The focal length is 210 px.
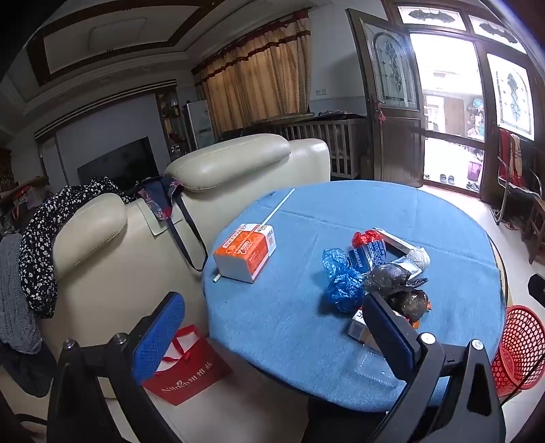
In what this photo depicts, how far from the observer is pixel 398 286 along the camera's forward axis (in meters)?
0.261

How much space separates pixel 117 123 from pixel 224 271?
4392 millimetres

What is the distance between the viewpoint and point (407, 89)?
1.473 meters

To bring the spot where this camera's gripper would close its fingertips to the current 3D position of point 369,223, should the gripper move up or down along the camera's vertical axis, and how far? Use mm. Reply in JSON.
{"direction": "up", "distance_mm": 65}

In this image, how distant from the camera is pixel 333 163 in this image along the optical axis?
2.240 m

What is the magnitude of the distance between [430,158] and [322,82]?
186.6 centimetres

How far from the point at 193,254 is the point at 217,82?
4159mm

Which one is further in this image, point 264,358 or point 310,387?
point 264,358

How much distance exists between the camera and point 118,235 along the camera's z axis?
1.559 ft

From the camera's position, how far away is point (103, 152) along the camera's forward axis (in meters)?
2.788

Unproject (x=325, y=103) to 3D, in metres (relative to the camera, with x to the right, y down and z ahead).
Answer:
(0.753, -1.826, 2.446)

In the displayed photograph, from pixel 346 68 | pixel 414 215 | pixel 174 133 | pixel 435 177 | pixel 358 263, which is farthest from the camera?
pixel 174 133

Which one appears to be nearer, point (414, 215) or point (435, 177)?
point (414, 215)

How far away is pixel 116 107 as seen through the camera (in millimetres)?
2697

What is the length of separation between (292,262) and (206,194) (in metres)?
0.375

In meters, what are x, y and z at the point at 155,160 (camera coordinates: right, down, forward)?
(-2.415, -1.533, 3.678)

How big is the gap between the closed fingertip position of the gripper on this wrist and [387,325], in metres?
0.075

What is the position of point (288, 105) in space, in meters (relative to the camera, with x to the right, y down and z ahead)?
(0.259, -1.989, 2.795)

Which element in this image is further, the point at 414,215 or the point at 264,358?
the point at 414,215

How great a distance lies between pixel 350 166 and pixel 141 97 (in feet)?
13.792

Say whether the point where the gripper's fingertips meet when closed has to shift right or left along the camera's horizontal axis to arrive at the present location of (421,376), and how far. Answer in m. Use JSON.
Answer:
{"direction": "right", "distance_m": 0.050}

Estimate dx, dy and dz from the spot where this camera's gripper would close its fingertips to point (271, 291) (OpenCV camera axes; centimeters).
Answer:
(-0.1, 8.1, 28.4)

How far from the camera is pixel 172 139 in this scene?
382.5 centimetres

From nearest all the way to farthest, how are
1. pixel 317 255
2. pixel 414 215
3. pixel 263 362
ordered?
1. pixel 263 362
2. pixel 317 255
3. pixel 414 215

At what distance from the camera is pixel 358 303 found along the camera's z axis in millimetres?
310

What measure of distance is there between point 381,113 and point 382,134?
22.2 centimetres

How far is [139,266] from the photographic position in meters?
0.537
